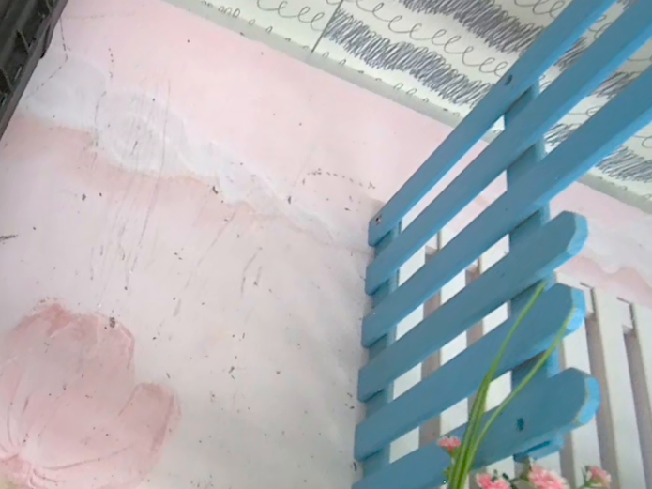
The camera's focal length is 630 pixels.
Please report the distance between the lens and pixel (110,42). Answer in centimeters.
The camera is 47.0 centimeters from pixel (110,42).
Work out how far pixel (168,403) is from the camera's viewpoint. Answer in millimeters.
The camera is 353 millimeters from pixel (168,403).
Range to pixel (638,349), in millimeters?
Depth: 536 millimeters.
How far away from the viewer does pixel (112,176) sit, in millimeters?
It's roughly 412 millimeters from the lens.
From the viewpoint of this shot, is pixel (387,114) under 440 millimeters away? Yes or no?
no
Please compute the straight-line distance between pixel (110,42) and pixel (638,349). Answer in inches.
~17.1 inches
